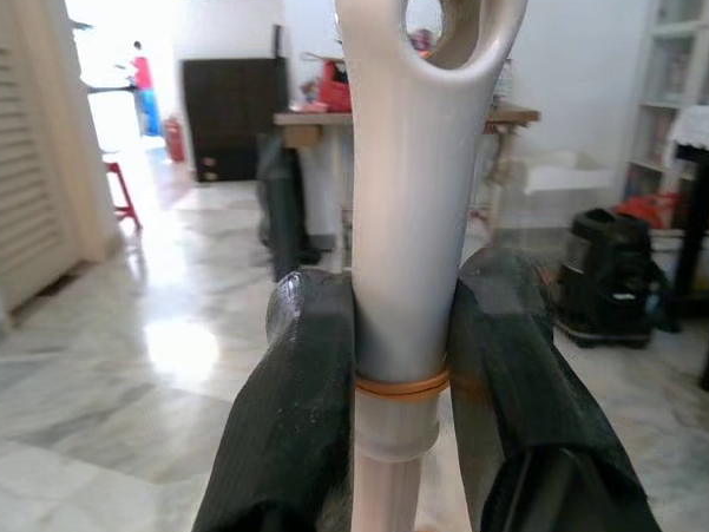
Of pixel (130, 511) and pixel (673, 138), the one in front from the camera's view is pixel (130, 511).
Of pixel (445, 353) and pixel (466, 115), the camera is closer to pixel (466, 115).
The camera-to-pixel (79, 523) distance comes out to 37 inches.
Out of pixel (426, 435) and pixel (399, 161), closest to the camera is pixel (399, 161).
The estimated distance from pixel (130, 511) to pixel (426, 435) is 43 inches.
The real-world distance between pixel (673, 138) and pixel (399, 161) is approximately 65 inches.
